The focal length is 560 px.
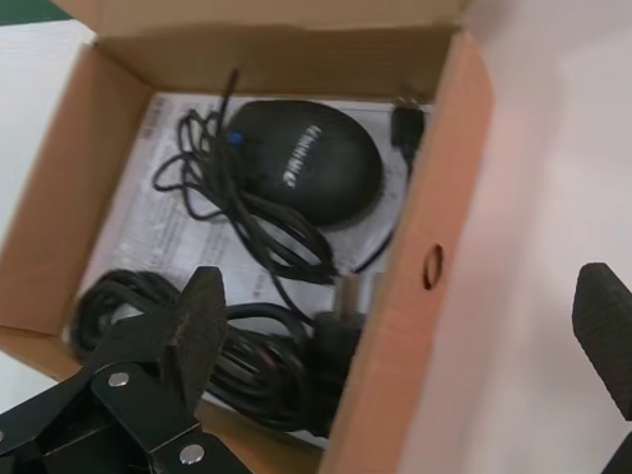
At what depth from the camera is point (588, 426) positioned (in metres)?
0.188

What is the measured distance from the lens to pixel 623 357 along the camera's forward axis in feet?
0.378

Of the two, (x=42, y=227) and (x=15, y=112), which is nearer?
(x=42, y=227)

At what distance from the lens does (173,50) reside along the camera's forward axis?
29.5cm

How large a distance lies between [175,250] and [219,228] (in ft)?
0.101

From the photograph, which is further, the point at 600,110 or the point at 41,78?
the point at 41,78

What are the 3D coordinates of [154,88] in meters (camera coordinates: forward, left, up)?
(0.347, 0.096, 0.089)

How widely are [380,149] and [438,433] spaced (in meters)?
0.127

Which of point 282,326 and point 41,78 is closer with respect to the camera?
point 282,326

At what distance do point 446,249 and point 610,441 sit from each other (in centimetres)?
9.1

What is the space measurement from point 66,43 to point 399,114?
0.937 feet

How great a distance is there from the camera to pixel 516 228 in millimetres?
218

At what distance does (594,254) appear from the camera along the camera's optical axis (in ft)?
0.659

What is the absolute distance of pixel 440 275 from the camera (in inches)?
8.58

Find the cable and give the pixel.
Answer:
[259,371]

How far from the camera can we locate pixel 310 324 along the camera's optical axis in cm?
22.9

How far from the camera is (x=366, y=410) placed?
0.185m

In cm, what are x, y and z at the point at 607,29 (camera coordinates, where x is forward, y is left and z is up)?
(21.9, -12.0, 8.5)
